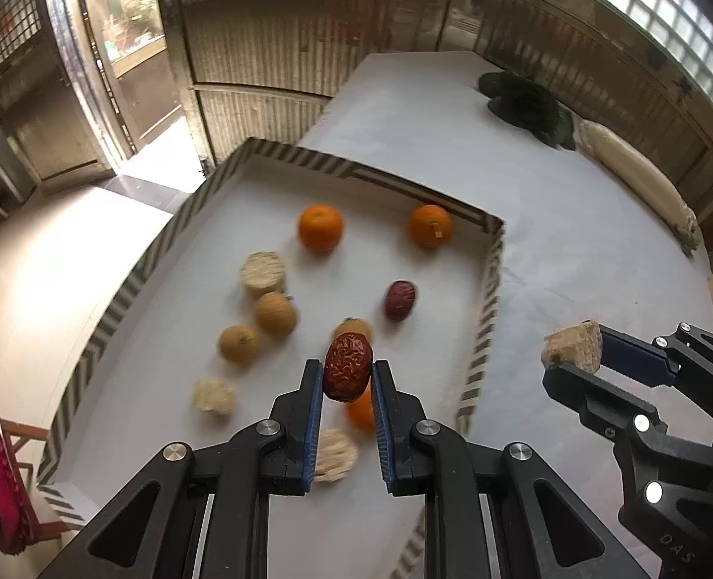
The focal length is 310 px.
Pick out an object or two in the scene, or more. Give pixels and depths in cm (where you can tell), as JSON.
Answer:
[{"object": "tray", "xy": [115, 311], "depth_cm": 15.5}, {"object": "brown fruit", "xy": [353, 328]}]

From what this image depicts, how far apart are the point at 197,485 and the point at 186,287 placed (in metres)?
0.169

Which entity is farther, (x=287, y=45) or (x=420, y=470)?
(x=287, y=45)

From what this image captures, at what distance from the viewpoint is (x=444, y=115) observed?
34.5 centimetres

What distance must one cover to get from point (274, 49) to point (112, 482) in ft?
2.952

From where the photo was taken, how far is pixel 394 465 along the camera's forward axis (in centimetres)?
7.0

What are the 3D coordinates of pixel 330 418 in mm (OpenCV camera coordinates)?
(-15, 77, 171)

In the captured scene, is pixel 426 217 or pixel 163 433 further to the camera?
pixel 426 217

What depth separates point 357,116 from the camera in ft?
1.052

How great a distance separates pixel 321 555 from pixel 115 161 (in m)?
1.991

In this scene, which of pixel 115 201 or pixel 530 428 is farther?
pixel 115 201

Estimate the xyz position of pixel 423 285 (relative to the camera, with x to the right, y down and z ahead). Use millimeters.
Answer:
(48, -3, 219)

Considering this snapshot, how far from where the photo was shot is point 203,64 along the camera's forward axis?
2.214 feet

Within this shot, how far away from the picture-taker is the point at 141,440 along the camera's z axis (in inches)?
5.72

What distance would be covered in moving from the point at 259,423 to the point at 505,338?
0.625 ft

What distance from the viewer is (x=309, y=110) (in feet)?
2.489

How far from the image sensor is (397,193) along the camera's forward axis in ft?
0.761

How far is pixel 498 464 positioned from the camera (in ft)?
0.222
